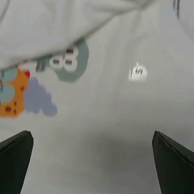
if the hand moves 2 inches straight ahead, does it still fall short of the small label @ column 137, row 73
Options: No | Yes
Yes
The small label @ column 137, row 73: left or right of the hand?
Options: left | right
right
